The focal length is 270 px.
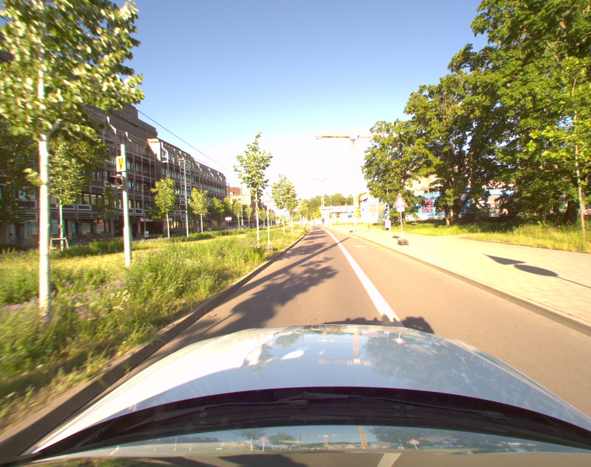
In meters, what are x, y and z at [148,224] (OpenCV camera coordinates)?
(-32.15, -2.05, 64.02)

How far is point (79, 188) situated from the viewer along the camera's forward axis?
55.4 ft

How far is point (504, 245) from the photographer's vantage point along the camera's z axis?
37.9 feet

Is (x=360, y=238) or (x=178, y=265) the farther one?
(x=360, y=238)

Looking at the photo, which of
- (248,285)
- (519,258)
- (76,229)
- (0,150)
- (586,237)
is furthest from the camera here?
(76,229)

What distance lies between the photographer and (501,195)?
23466mm

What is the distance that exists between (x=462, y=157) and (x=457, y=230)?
12.6 m

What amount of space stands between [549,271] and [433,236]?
1401cm

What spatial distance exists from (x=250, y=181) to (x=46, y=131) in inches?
411

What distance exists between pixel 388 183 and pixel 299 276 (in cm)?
2781

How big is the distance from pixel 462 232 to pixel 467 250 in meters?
10.9

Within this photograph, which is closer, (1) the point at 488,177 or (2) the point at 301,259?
(2) the point at 301,259

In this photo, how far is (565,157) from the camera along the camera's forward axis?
11.5m

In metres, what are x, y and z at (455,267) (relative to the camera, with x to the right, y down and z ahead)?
(4.67, 0.98, 7.56)

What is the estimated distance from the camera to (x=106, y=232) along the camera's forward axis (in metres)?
40.0

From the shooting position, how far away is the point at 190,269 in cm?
594

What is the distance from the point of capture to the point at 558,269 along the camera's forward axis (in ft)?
20.6

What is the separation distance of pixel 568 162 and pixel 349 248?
1121 cm

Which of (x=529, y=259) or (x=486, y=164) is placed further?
(x=486, y=164)

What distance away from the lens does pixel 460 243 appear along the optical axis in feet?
43.7

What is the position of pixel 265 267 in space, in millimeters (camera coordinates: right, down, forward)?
(-953, 1137, 9426)

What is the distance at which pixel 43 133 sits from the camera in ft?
12.7

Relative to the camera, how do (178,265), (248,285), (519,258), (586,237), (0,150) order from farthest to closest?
1. (0,150)
2. (586,237)
3. (519,258)
4. (248,285)
5. (178,265)
